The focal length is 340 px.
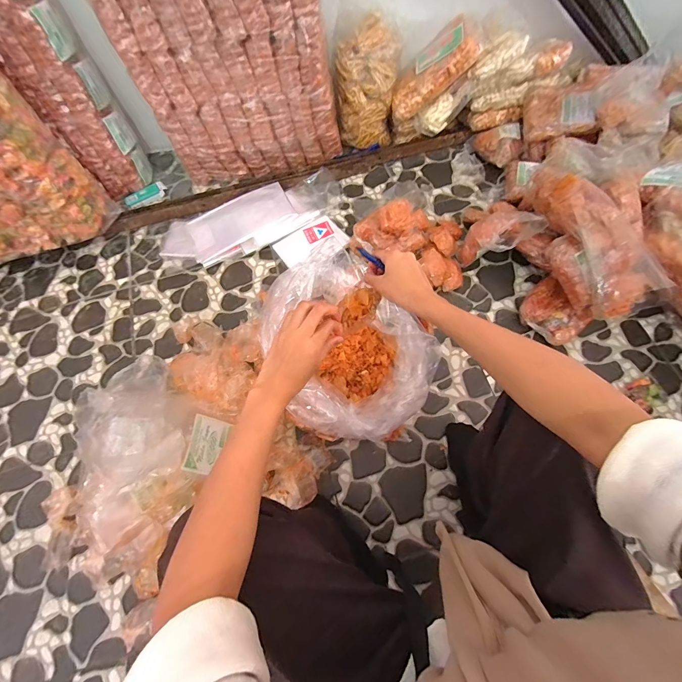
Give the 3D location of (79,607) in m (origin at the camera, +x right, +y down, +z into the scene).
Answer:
(-0.496, 0.506, 0.637)

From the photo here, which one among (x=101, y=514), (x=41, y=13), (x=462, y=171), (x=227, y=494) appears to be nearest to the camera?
(x=227, y=494)

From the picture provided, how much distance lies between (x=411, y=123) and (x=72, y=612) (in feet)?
4.464

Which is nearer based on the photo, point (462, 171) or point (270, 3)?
point (270, 3)

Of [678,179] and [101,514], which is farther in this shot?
[678,179]

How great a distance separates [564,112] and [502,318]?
1.889 ft

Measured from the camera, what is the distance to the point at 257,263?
90.9 cm

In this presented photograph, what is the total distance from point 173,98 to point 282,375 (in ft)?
2.647

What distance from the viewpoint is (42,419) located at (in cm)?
76.9

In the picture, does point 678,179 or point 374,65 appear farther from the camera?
point 374,65

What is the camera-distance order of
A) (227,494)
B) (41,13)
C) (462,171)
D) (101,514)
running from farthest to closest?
(462,171), (41,13), (101,514), (227,494)

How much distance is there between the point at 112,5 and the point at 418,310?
2.776ft

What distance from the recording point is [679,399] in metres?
0.684

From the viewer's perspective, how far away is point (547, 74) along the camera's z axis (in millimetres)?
856

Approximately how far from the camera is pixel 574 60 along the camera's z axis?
923 millimetres

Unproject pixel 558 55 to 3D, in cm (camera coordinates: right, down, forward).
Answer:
(53.2, -69.7, 81.8)

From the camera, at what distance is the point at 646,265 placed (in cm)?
60.1

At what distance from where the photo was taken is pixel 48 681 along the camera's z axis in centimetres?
59.0

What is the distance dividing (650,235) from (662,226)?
0.044 meters

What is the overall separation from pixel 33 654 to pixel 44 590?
9.6cm

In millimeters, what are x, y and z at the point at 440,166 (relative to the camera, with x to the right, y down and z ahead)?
(295, -517, 992)

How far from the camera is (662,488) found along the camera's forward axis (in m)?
0.218

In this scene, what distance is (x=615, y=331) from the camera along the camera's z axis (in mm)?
762
